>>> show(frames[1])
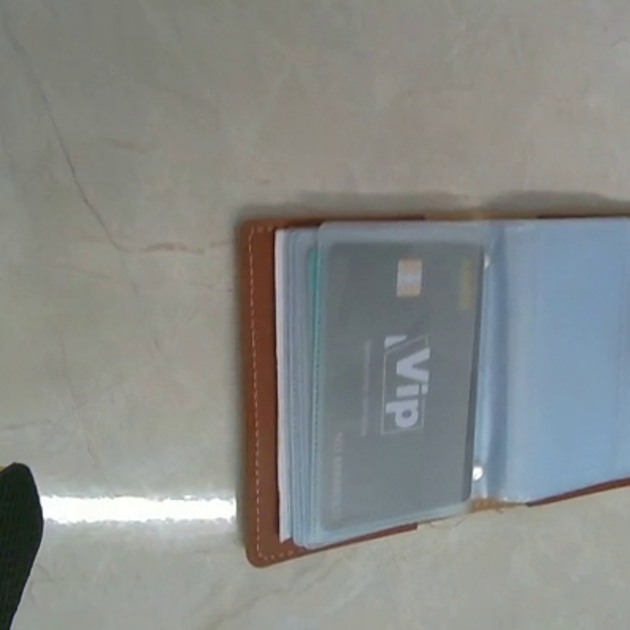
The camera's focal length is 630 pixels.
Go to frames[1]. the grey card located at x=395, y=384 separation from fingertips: 9.8 centimeters
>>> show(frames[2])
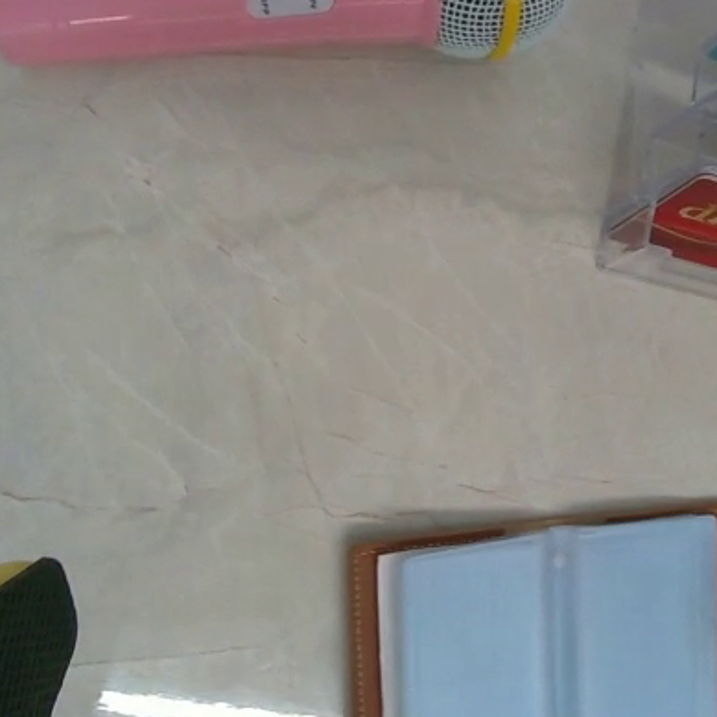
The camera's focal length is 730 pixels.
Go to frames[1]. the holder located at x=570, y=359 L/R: right
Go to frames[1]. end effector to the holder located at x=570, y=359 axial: 11.1 centimeters
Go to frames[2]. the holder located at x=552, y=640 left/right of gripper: right
